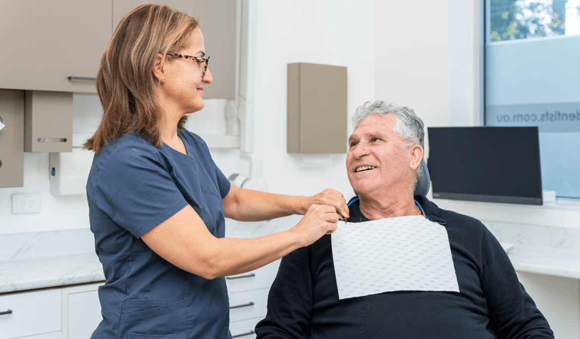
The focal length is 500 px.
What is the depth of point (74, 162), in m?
2.51
